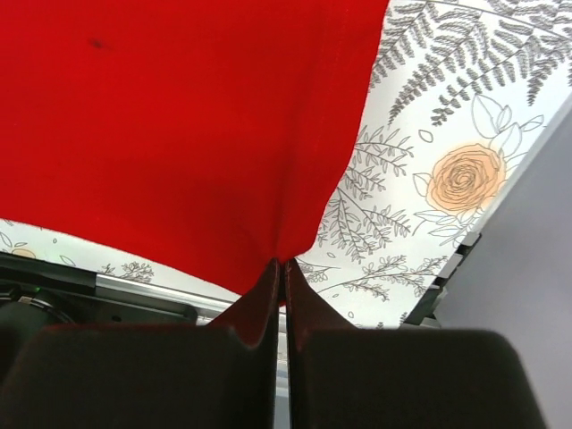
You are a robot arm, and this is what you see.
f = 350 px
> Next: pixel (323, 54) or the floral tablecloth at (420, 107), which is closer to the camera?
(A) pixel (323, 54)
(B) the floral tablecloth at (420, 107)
(A) pixel (323, 54)
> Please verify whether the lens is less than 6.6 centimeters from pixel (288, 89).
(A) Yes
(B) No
(B) No
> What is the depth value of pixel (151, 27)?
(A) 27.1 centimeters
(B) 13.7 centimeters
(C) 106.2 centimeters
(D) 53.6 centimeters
(B) 13.7 centimeters
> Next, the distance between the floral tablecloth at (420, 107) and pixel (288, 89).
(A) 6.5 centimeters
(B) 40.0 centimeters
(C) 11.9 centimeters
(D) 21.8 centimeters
(A) 6.5 centimeters
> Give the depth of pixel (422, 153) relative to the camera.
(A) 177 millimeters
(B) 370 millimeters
(A) 177 millimeters
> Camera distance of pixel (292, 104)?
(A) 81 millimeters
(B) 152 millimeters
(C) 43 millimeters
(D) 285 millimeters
(B) 152 millimeters
